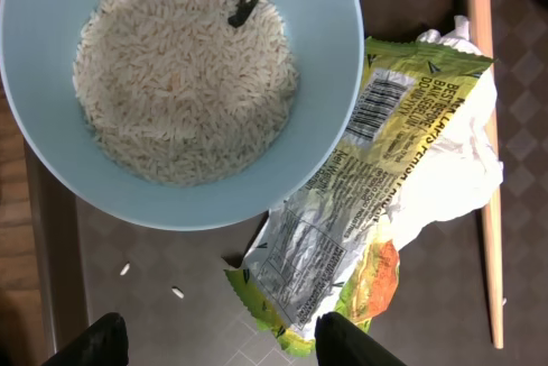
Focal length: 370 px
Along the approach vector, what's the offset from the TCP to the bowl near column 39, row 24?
About 7.3 cm, forward only.
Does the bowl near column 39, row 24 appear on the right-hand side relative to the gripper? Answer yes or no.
no
